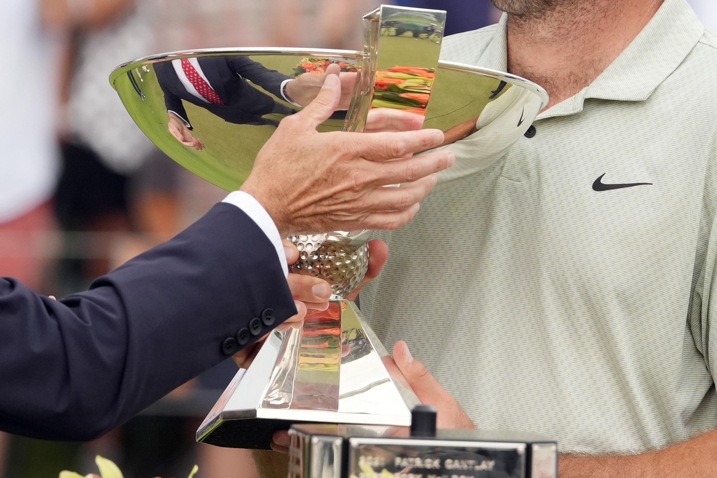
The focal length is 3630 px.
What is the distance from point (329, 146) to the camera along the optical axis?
4.48m

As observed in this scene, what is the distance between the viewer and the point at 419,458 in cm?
402

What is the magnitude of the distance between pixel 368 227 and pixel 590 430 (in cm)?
49

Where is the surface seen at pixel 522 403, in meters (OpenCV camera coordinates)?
(0.22, 0.22, 4.96)

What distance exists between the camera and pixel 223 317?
4.53m

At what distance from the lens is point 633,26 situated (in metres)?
5.25

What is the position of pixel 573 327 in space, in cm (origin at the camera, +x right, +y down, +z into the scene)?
(29, 12, 493)

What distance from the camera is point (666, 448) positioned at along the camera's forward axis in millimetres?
4703

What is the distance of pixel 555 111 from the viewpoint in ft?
16.7

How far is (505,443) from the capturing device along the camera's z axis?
4.01 metres

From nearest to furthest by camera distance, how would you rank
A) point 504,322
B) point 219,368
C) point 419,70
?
point 419,70 < point 504,322 < point 219,368

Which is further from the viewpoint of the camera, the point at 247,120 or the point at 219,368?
the point at 219,368

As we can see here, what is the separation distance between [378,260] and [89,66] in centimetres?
768

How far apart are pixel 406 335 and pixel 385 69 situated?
1.09m

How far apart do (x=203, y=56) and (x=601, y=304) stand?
2.51 feet

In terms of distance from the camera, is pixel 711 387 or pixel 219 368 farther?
pixel 219 368

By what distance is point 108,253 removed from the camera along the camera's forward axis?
486 inches

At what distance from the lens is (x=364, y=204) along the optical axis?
4.50m

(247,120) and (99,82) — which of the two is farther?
(99,82)

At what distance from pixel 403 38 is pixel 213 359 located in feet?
2.04

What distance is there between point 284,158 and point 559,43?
2.81 feet

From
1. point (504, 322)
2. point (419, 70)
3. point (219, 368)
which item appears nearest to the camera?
point (419, 70)

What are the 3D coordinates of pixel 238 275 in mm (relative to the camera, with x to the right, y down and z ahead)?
(-150, 45, 4537)
